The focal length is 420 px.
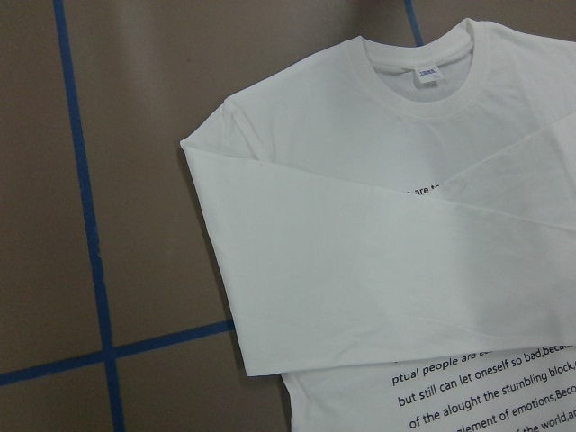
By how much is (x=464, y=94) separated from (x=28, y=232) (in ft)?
1.630

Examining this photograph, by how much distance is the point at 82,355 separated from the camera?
0.371 meters

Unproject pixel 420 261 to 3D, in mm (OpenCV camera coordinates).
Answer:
(141, 46, 445)

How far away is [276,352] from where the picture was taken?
15.51 inches

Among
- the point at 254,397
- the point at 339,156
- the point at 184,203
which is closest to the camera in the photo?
the point at 254,397

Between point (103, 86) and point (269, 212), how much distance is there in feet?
0.700

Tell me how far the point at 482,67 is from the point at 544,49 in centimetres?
10.2

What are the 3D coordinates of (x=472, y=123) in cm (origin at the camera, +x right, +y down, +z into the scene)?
(22.0, -11.3, 49.8)

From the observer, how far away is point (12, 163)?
0.397 m

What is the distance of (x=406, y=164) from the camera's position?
471 mm

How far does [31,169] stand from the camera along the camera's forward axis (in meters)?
0.398

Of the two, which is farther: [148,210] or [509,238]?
[509,238]

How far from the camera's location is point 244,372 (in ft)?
1.287

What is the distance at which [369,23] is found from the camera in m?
0.504

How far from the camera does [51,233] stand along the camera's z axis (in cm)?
38.9

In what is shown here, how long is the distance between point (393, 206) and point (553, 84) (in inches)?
11.28

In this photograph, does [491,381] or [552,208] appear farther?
[552,208]

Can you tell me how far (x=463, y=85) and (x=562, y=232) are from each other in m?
0.208

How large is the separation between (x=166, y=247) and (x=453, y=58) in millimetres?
407

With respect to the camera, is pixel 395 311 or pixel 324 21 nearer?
pixel 395 311

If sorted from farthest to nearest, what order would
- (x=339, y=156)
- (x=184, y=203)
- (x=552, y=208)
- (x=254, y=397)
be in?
1. (x=552, y=208)
2. (x=339, y=156)
3. (x=184, y=203)
4. (x=254, y=397)

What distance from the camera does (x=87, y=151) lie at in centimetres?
41.1

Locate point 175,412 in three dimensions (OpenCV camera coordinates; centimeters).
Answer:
(-10.1, 17.4, 37.4)
